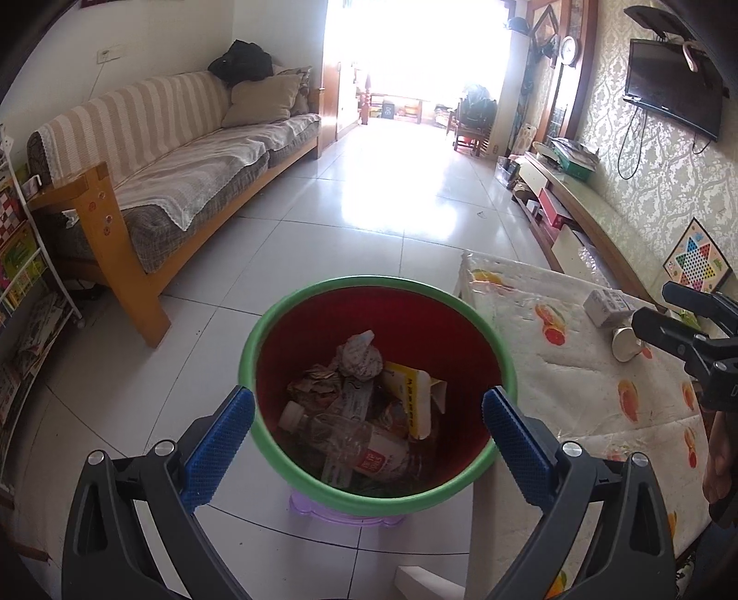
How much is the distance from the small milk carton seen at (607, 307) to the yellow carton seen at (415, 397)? Looks like 32.9 cm.
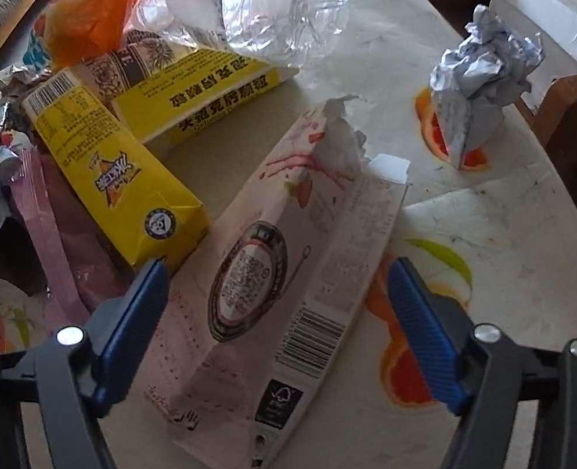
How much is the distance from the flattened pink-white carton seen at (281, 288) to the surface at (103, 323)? Looks like 6.5 cm.
